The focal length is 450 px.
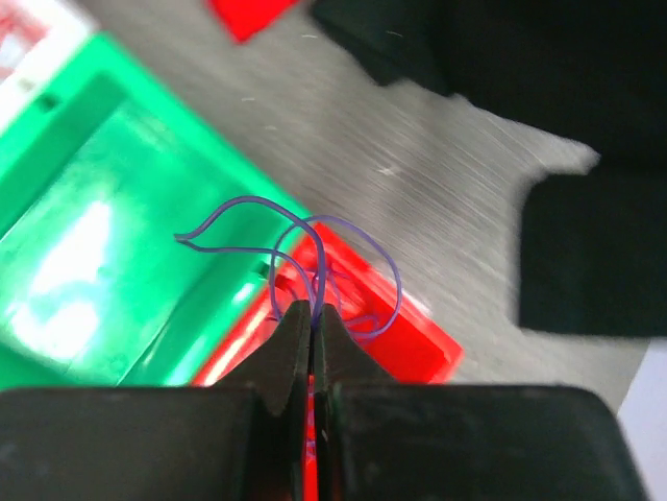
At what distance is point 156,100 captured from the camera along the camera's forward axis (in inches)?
7.36

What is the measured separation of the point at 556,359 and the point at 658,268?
0.972ft

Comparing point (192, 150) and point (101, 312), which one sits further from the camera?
point (101, 312)

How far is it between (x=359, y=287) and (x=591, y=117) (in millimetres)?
130

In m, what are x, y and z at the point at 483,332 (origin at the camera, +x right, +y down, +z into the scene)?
(0.120, 0.066, 0.363)

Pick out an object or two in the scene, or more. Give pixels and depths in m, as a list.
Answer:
- green bin [80, 261]: 0.249 m
- red bin [384, 340]: 0.291 m

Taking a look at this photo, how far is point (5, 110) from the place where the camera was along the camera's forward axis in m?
0.17

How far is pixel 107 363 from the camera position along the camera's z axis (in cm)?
25.9

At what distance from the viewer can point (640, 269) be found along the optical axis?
0.447 feet

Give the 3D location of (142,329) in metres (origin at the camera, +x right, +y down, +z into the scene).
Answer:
(-0.114, 0.047, 0.265)

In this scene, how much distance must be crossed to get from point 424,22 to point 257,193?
16.9 cm

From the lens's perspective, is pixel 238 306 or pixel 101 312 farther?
pixel 101 312

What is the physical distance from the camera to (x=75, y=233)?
0.25 meters

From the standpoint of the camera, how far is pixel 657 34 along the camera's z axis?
0.17 m

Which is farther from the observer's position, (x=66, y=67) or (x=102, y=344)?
(x=102, y=344)

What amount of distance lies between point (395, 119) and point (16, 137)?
0.23m

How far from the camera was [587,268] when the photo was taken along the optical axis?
148 mm

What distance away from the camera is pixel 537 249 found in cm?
16.0
